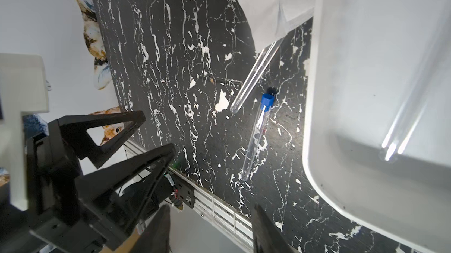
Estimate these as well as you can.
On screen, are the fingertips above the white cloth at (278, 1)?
no
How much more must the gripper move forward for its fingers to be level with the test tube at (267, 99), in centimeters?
16cm
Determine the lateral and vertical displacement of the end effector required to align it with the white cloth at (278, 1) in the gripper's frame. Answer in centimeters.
right by 7cm / up by 10cm
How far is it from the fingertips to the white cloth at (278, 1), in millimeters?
215mm
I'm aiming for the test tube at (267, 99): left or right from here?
right
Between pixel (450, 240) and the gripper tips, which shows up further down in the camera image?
pixel (450, 240)
